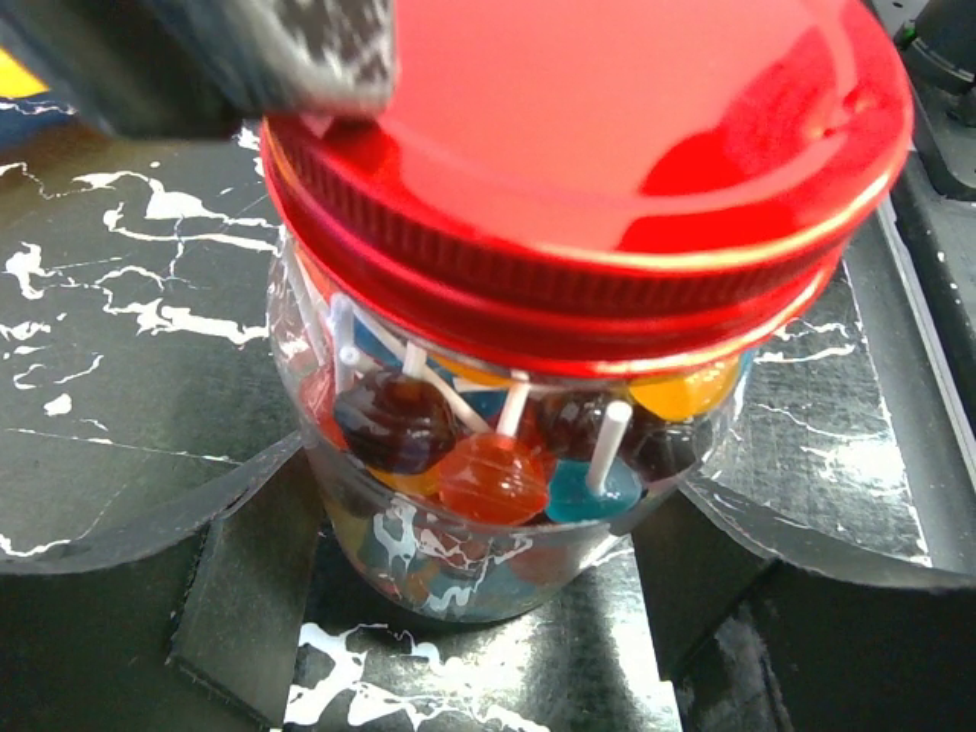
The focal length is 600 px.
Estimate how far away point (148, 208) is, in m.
0.21
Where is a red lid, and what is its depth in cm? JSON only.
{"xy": [595, 189], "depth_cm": 4.5}
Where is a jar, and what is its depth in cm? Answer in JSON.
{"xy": [534, 273], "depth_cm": 4.4}
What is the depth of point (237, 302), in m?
0.19
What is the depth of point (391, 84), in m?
0.04
